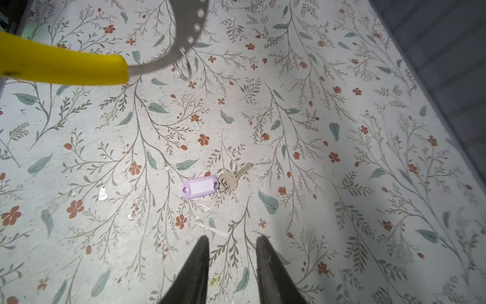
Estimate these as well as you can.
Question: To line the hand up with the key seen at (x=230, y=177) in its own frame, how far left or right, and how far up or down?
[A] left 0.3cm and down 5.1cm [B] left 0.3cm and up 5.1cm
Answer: A

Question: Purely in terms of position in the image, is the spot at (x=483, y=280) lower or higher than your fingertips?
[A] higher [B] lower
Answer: B

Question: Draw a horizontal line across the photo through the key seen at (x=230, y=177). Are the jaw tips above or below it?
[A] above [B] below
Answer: B

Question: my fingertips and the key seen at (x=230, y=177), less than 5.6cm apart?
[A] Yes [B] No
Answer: B

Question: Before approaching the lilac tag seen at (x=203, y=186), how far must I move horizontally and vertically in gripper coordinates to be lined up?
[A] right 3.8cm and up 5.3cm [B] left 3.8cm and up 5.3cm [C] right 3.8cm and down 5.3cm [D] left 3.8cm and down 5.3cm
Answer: D

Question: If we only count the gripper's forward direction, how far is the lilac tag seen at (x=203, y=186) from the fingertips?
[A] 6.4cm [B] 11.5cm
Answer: B

